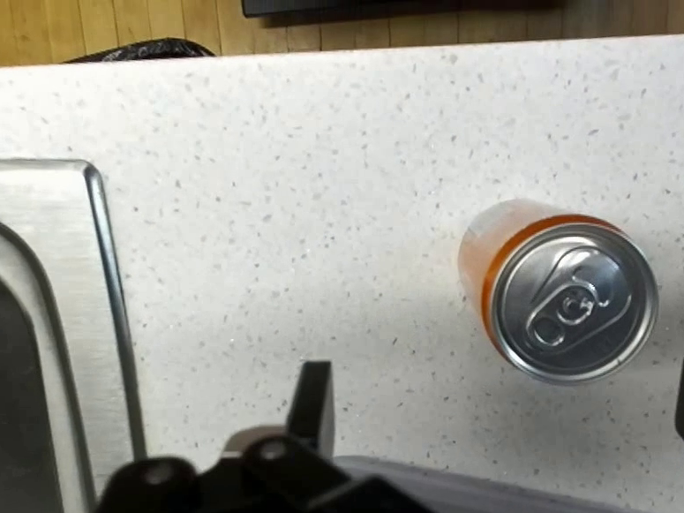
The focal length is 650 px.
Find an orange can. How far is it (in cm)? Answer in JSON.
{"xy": [553, 270], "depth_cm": 20.8}
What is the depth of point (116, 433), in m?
0.332
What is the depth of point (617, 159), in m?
0.301
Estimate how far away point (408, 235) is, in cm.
31.0
